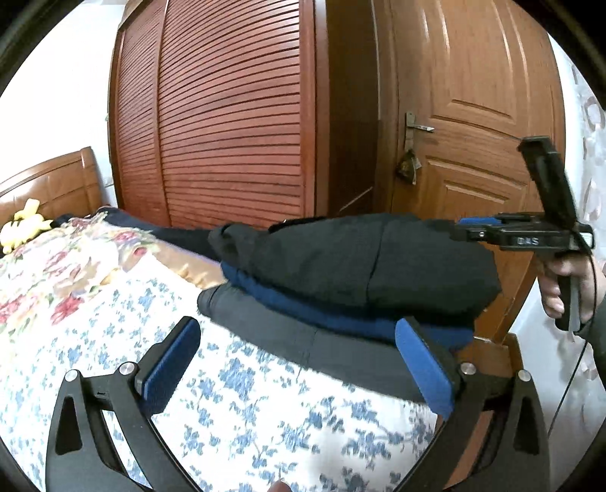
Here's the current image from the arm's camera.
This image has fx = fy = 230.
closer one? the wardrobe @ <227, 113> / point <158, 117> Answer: The wardrobe @ <227, 113>.
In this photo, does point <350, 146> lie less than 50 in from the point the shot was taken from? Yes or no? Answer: Yes.
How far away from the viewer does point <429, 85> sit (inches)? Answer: ~23.4 in.
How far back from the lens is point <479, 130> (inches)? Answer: ~22.6 in.
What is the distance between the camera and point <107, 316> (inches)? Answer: ~14.4 in.
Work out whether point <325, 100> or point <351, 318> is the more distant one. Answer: Point <325, 100>.
